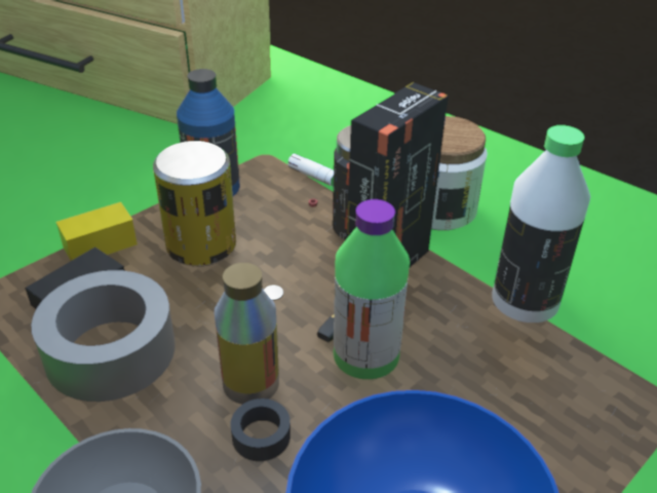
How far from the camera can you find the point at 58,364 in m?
0.619

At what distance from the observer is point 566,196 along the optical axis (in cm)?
63.4

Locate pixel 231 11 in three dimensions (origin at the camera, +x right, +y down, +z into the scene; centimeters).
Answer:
(-12.5, -30.2, 96.6)

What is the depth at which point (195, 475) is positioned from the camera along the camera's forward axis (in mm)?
548

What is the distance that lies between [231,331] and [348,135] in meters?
0.267

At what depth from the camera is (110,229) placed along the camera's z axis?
0.776m

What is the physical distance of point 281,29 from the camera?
8.934 ft

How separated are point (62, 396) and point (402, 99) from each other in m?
0.396

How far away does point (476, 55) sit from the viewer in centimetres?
257.6

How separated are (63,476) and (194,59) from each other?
21.38 inches

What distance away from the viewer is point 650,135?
2179mm

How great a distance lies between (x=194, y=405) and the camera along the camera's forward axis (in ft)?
2.097

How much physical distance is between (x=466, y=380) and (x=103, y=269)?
363mm

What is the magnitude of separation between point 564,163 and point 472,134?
7.09 inches

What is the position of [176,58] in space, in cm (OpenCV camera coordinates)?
(-18.7, -23.1, 92.2)

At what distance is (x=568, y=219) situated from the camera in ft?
2.105

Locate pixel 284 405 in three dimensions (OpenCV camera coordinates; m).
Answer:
(-0.037, 0.135, 0.640)
